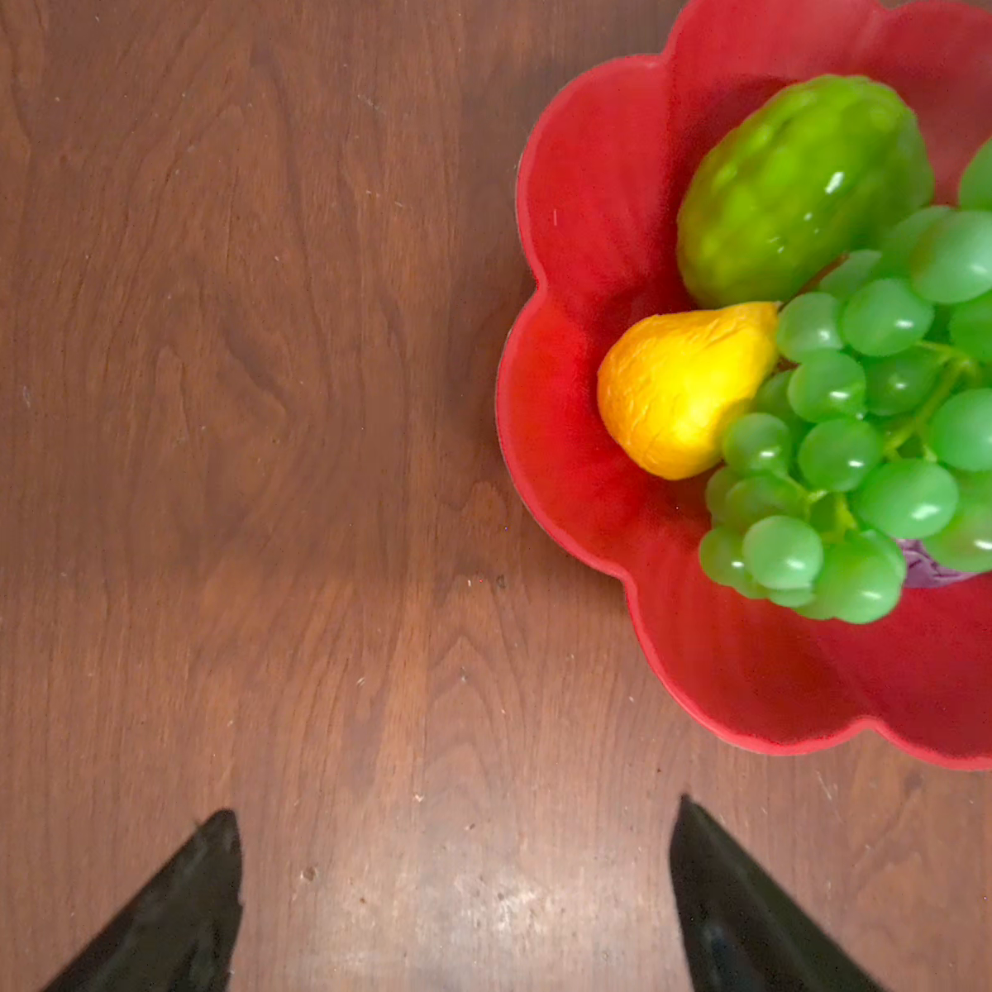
Which image half, left or right, should the arm drop a lid in so it shares a side with the lemon?
right

Going by the picture, should the lemon be shifted left or right to make it more off-centre?
right

Cutting the print down the middle and keeping only the right piece, would you still have most of the red fruit bowl seen at 965,676?
yes

